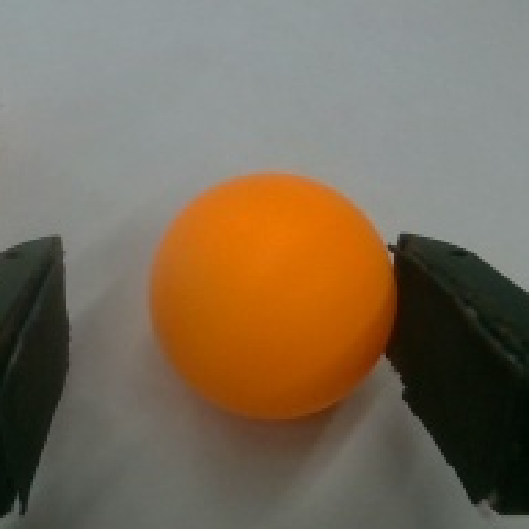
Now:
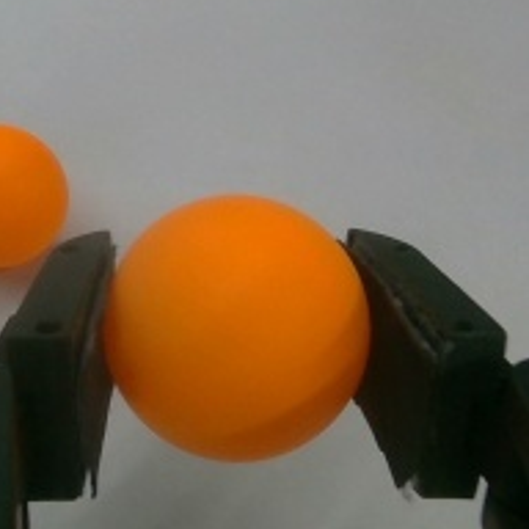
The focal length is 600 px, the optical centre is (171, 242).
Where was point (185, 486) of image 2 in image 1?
[100, 516]
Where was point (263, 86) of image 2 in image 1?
out of view
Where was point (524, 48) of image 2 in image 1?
out of view
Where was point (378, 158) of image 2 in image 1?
[380, 29]
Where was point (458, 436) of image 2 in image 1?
on the gripper
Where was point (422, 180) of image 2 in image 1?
[442, 51]
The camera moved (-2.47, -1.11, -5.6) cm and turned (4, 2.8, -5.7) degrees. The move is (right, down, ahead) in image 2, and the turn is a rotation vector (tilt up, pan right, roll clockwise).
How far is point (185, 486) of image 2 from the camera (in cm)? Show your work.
Match in image 1: (100, 516)
Lens distortion: small
With the camera's turn undone = (100, 516) rotated by (-4, -2.8, 5.7) degrees = (37, 560)
Shift in x = 37 - 185 = -148 px
Pixels from centre = 37 - 171 = -134 px
Depth = (focal length * move right - pixels from centre * move ahead) / shift = (600 * (-2.47) - (-134) * (-5.6)) / (-148) = (-1482 - 750.4) / (-148) = -2232.4 / (-148) = 15.1 cm
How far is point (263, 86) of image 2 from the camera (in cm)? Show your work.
Match in image 1: out of view, so can't triangulate
Depth: about 25.3 cm
